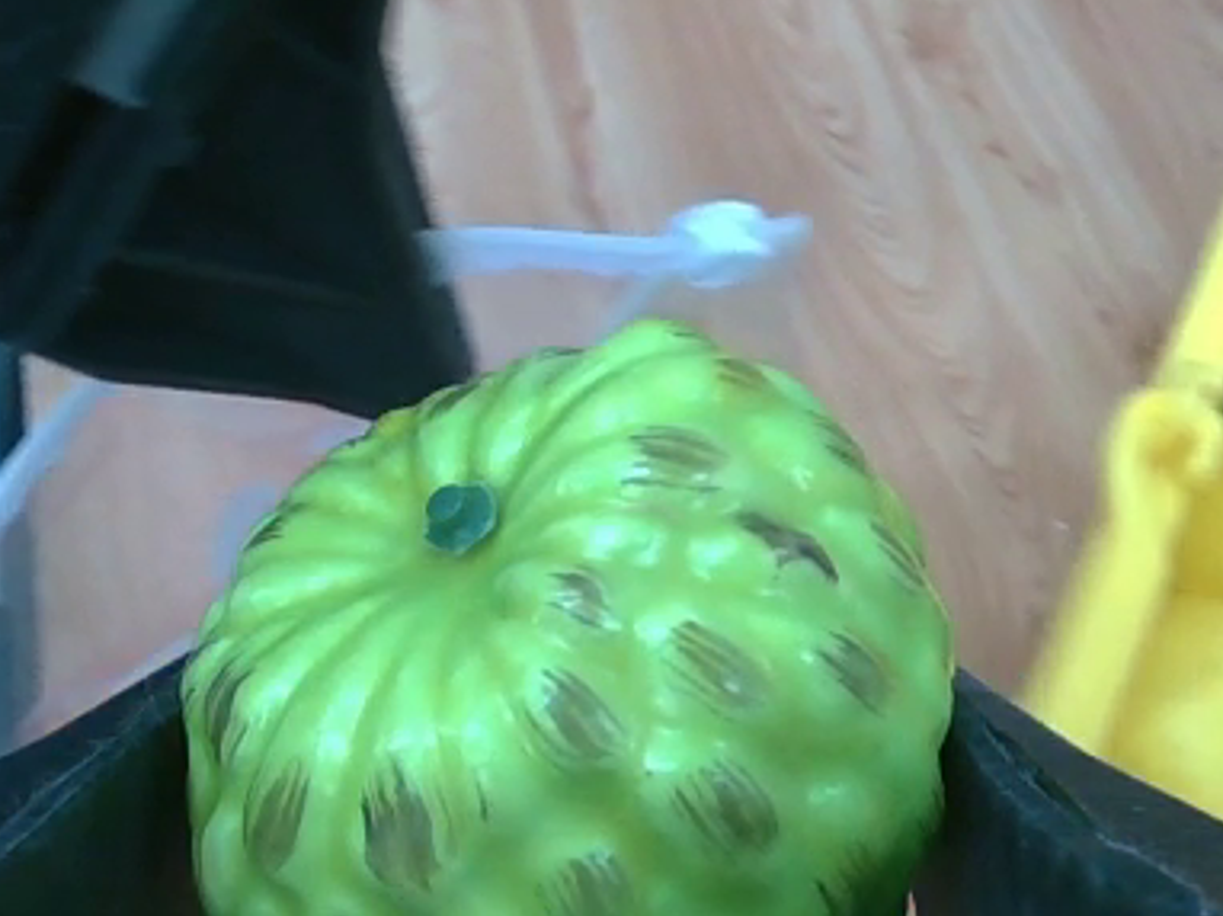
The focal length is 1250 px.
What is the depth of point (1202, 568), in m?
0.361
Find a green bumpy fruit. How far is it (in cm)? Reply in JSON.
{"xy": [574, 670], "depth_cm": 9.7}
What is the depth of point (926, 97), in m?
0.585
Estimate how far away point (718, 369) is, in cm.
11.6
